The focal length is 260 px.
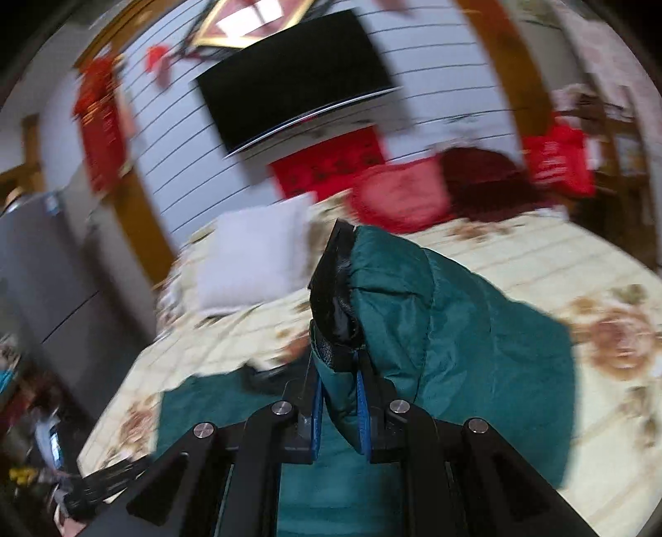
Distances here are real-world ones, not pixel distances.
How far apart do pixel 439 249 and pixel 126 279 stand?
68.63 inches

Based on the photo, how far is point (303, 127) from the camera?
2.895 feet

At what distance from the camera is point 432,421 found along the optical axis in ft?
0.230

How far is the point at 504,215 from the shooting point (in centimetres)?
66.8

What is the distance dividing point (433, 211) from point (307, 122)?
0.621 meters

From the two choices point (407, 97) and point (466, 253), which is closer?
point (466, 253)

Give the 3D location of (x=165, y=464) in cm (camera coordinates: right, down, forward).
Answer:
(-4.8, 5.0, 4.9)

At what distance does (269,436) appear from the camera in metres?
0.066

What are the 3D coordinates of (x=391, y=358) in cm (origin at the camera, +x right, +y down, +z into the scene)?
(2.6, 3.0, 11.2)

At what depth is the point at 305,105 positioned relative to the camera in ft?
2.433

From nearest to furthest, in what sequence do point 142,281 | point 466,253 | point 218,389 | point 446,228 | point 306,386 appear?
point 306,386 → point 218,389 → point 466,253 → point 446,228 → point 142,281

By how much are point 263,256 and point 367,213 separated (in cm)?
43.3

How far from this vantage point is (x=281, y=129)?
795mm

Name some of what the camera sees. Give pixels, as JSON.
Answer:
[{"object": "jacket", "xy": [435, 331]}]

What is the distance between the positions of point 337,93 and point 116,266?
5.323 ft

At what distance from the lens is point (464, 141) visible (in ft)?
2.791

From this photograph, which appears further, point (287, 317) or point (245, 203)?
point (245, 203)

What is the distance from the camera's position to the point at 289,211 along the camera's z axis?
2.647ft
